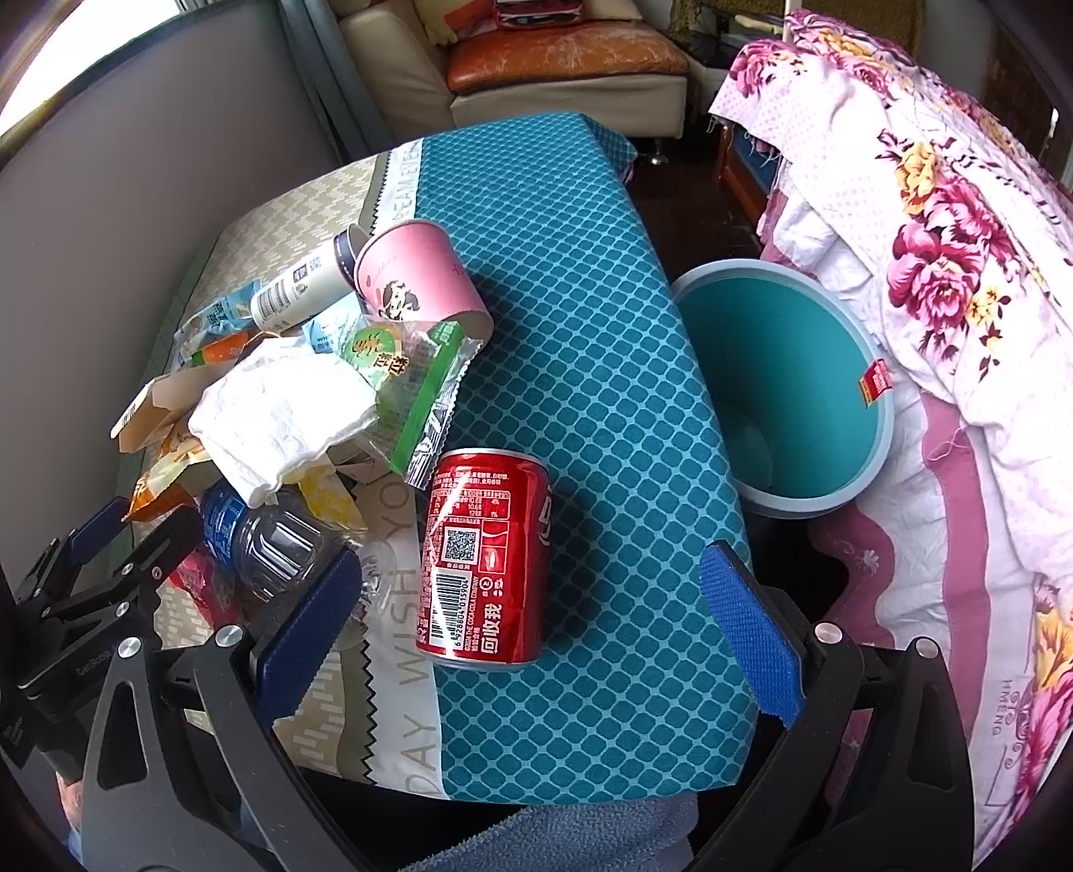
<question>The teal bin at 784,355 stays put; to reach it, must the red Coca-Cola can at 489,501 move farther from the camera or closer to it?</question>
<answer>farther</answer>
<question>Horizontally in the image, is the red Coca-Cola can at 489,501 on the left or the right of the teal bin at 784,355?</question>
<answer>left</answer>
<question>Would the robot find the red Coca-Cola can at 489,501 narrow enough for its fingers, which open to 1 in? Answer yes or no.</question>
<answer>no</answer>
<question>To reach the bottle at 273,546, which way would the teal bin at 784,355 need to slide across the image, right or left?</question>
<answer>left</answer>
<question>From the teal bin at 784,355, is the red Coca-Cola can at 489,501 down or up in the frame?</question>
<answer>down</answer>
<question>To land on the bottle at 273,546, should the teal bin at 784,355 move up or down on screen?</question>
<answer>down</answer>
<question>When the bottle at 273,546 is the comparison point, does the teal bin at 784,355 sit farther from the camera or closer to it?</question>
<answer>farther</answer>
